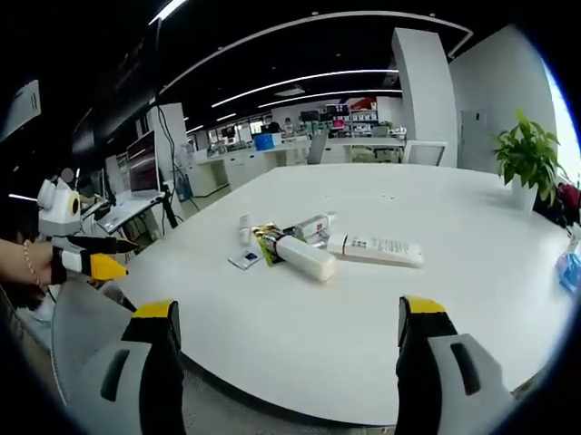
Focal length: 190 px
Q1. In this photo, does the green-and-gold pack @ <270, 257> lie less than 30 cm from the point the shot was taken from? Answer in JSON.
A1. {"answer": false}

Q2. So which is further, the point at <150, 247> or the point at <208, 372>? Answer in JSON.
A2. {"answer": "point at <150, 247>"}

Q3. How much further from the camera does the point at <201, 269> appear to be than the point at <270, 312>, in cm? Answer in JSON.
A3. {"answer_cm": 11.9}

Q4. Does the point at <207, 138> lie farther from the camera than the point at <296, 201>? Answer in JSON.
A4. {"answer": true}

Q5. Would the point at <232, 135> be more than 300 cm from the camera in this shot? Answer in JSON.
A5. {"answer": true}

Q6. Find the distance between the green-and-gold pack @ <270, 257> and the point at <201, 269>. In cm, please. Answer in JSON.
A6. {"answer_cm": 16.1}

